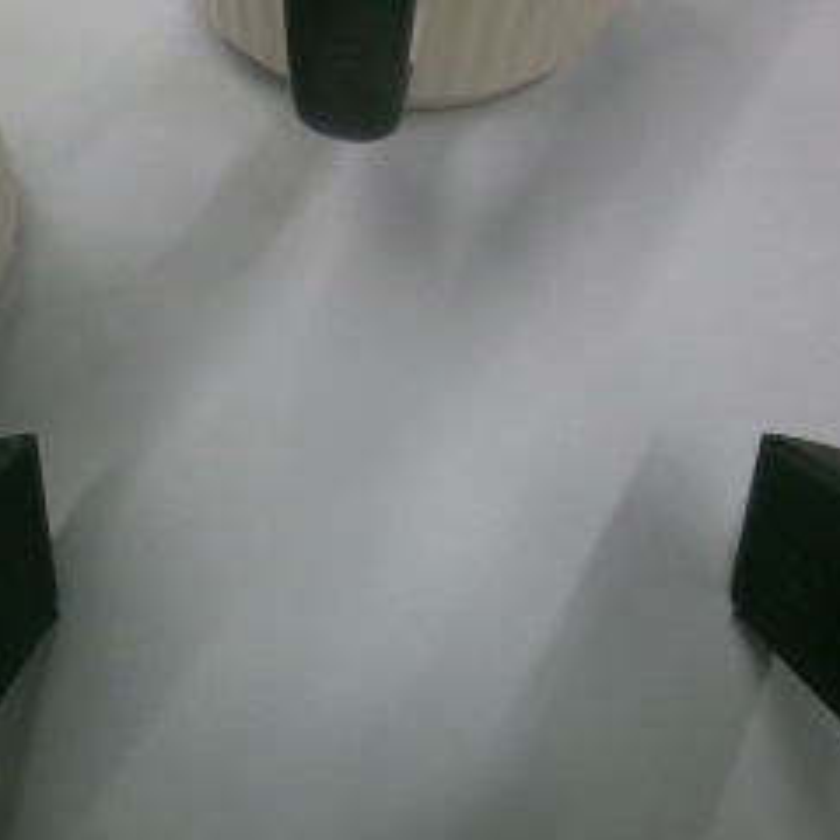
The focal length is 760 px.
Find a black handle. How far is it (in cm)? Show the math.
Pixel: (330, 99)
Opposite edges: (292, 70), (407, 70)
Span in the image = 407 - 292 = 115 px
Real span ≈ 1.3 cm
Distance from the camera = focal length × real span / span in the image = 760 × 1.3 / 115 = 8.6 cm
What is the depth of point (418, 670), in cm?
9.5
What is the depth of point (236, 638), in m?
0.097
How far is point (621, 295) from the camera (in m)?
0.121
